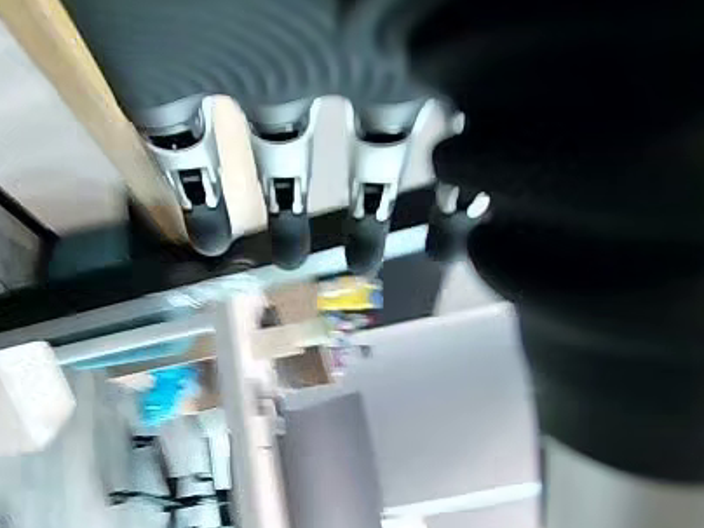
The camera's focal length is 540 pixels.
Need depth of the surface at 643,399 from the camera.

The surface at 643,399 sits about 0.064 m away.

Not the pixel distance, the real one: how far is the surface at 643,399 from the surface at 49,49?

I get 0.219 m.

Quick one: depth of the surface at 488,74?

0.059 m from the camera.

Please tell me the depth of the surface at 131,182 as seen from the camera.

I'd estimate 0.233 m.

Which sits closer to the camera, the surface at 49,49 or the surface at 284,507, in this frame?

It's the surface at 49,49.

